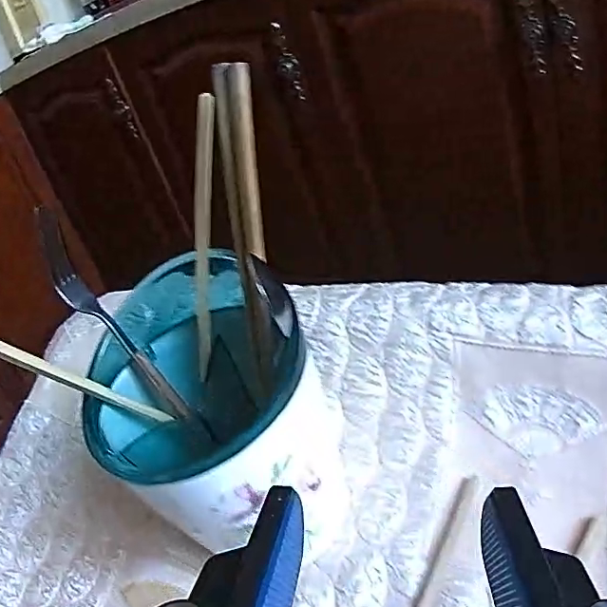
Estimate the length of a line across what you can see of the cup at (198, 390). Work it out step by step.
Physical size ≈ 17.1 cm
Opposite edges: (117, 311), (340, 531)
Apparent size = √((340 − 117)² + (531 − 311)²) = 313 px
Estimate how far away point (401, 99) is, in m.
0.873
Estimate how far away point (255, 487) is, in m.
0.252
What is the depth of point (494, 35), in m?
0.751
